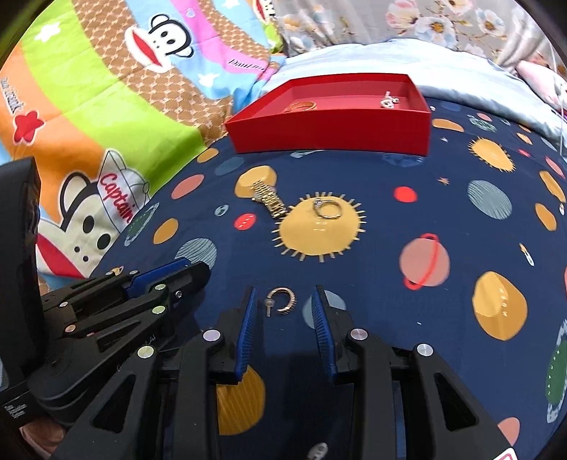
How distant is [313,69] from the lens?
0.469m

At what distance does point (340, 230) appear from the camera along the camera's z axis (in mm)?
157

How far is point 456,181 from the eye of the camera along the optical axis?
0.155 meters

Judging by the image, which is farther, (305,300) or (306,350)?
(305,300)

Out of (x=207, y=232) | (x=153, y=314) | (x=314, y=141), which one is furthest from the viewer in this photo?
(x=314, y=141)

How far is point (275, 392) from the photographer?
0.314ft

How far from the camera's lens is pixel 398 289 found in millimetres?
116

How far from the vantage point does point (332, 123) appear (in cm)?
20.5

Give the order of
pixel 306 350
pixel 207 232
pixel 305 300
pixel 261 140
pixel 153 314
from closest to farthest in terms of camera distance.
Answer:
pixel 153 314 < pixel 306 350 < pixel 305 300 < pixel 207 232 < pixel 261 140

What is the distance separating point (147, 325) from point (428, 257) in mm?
161

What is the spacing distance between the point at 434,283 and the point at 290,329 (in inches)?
3.61

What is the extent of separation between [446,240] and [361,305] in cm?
7.8

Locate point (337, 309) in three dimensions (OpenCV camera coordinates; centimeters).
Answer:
(2.4, 3.6, 9.4)

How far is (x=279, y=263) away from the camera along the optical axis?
0.499 feet

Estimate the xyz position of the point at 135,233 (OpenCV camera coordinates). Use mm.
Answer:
(-187, 3, 236)

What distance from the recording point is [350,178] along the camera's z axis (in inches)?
7.59

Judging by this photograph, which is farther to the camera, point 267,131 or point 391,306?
point 267,131

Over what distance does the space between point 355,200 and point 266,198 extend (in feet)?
0.244

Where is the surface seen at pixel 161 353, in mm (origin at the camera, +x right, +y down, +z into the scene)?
(-45, 45, 63)

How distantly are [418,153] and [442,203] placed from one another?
0.237 ft

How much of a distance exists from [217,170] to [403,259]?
0.241 m

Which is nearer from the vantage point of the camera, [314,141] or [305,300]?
[305,300]

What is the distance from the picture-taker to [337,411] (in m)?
0.081
